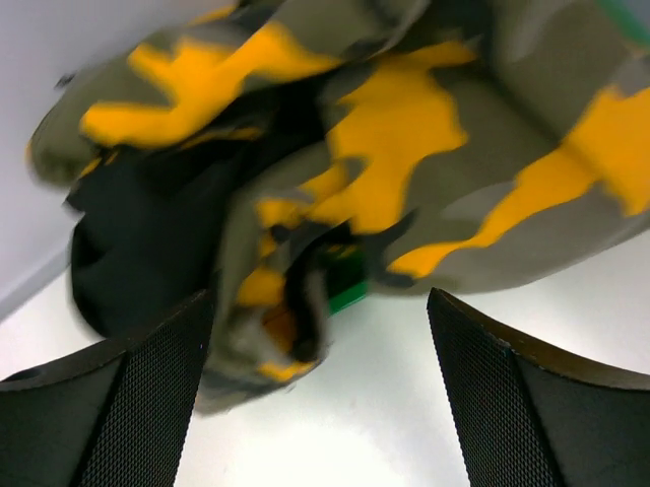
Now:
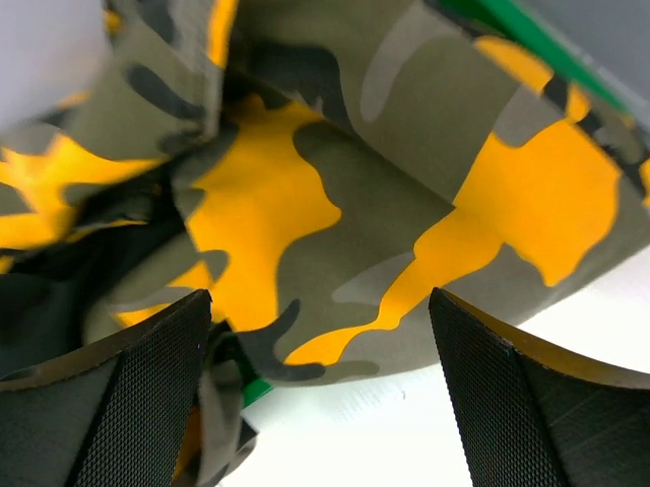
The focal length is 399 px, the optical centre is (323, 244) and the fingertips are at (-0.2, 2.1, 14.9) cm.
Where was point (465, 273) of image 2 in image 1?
[558, 202]
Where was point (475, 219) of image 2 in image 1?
[576, 157]
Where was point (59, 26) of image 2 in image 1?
out of view
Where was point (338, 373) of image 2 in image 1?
[426, 286]
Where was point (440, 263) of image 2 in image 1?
[538, 192]
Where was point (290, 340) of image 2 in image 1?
[398, 247]
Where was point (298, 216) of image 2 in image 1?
[430, 137]
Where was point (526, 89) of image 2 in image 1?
[633, 56]
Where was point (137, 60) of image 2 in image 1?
out of view
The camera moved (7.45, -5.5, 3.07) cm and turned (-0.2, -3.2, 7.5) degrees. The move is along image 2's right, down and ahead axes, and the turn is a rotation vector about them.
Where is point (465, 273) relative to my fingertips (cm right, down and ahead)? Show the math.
In image 1: (558, 202)
Lens distortion: small
Without the rotation = (558, 202) rotated by (0.2, 3.2, -7.5) degrees = (581, 166)
Parallax in x = 581 - 465 = 116 px
Pixels from centre = 581 - 323 = 258 px
Depth = (focal length * move right - pixels from centre * move ahead) / parallax = (399 * 7.45 - 258 * 3.07) / 116 = (2972.55 - 792.06) / 116 = 2180.49 / 116 = 18.8 cm
Right of the camera = (x - centre x) * depth / focal length = (465 - 323) * 18.8 / 399 = 6.7 cm
Down from the camera = (y - centre y) * depth / focal length = (273 - 244) * 18.8 / 399 = 1.4 cm
From the fingertips = (right, down, depth) - fingertips = (6.7, 1.4, 18.8) - (-0.2, 2.1, 14.9) = (6.9, -0.7, 3.9) cm
Between the fingers? no
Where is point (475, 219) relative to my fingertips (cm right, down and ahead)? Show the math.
In image 1: (576, 157)
Lens distortion: small
Without the rotation = (576, 157) rotated by (0.2, 3.2, -7.5) degrees = (594, 117)
Parallax in x = 594 - 475 = 119 px
Pixels from centre = 594 - 323 = 271 px
Depth = (focal length * move right - pixels from centre * move ahead) / parallax = (399 * 7.45 - 271 * 3.07) / 119 = (2972.55 - 831.97) / 119 = 2140.58 / 119 = 18.0 cm
Right of the camera = (x - centre x) * depth / focal length = (475 - 323) * 18.0 / 399 = 6.9 cm
Down from the camera = (y - centre y) * depth / focal length = (219 - 244) * 18.0 / 399 = -1.1 cm
From the fingertips = (right, down, depth) - fingertips = (6.9, -1.1, 18.0) - (-0.2, 2.1, 14.9) = (7.1, -3.2, 3.1) cm
Between the fingers? no
